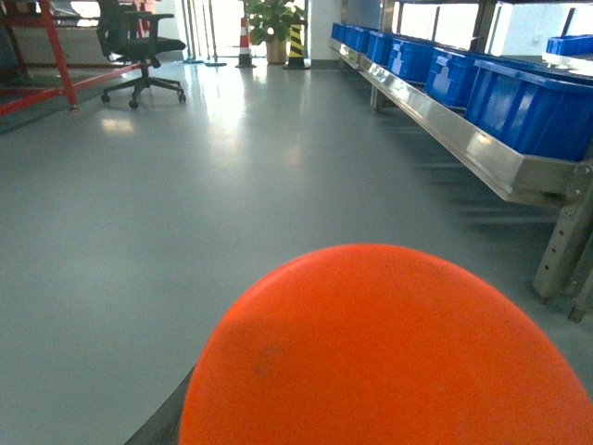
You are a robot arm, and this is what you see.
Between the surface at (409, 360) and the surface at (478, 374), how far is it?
Approximately 1.4cm.
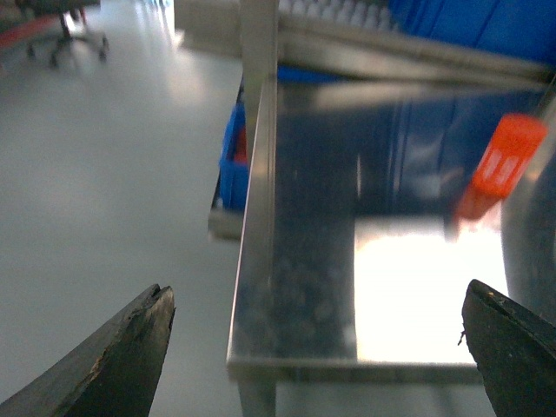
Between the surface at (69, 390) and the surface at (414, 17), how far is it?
Approximately 85.7cm.
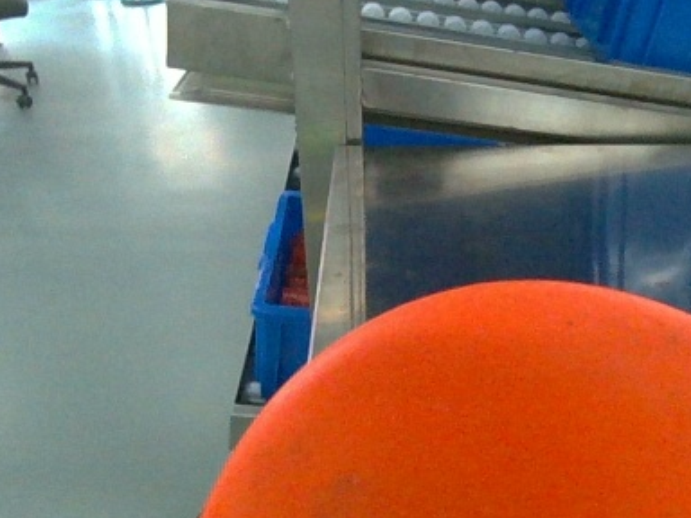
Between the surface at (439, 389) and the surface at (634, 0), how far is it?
Approximately 80.2cm.
